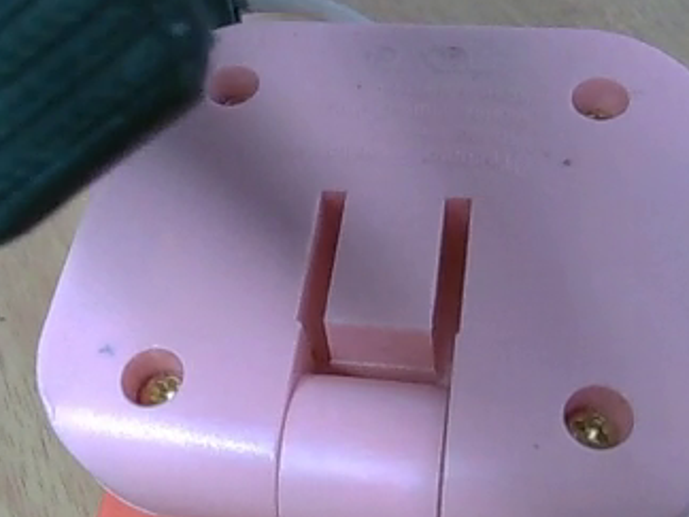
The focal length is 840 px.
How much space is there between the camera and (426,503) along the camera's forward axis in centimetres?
6.9

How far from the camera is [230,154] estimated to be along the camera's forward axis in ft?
0.294

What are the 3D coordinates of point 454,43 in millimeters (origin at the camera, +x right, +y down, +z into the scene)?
(12, -24, 95)

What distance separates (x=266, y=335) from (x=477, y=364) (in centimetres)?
1.9

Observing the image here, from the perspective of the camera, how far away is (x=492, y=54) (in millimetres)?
94

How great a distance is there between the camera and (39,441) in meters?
0.195

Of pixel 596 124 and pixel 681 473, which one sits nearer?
pixel 681 473

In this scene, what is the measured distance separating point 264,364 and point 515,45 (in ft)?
0.151

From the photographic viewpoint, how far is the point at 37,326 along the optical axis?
21.8cm

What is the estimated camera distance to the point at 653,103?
0.087 metres

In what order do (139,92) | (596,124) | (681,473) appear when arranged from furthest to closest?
(596,124), (681,473), (139,92)

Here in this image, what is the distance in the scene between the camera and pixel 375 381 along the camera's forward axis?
0.077 m

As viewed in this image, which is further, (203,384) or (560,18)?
(560,18)

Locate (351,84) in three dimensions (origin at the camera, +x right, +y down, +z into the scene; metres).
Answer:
(0.001, -0.019, 0.093)

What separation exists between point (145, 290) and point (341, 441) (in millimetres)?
25

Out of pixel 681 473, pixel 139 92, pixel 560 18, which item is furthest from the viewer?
pixel 560 18

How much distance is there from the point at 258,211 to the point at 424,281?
0.061ft

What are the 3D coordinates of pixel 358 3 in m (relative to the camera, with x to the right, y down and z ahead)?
(0.005, -0.089, 0.303)

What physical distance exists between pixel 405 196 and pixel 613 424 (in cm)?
3.0

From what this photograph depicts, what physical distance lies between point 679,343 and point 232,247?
0.042 metres

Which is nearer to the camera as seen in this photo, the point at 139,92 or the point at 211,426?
the point at 139,92

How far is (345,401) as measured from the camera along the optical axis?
74 mm

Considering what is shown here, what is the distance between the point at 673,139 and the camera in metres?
0.084
